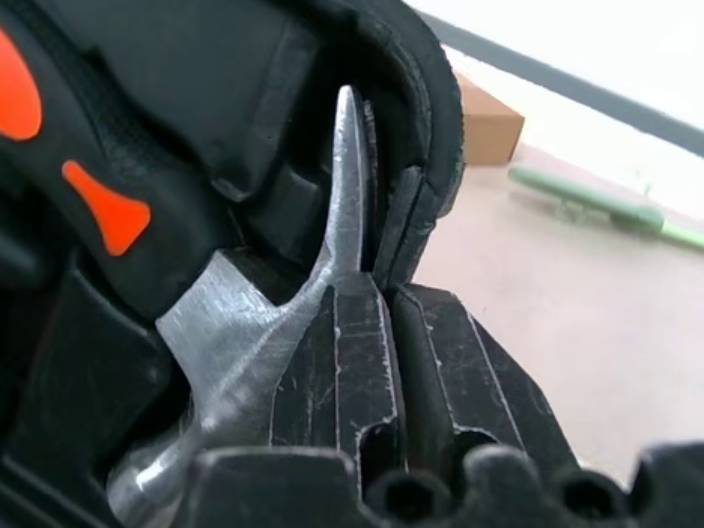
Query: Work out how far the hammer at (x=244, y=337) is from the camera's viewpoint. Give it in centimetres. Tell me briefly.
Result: The depth at the hammer at (x=244, y=337) is 11.8 centimetres.
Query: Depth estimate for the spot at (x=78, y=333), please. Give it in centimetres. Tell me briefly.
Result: The spot at (x=78, y=333) is at a depth of 13.5 centimetres.
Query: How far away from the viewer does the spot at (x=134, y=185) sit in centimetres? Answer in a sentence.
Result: The image puts the spot at (x=134, y=185) at a depth of 12.5 centimetres.
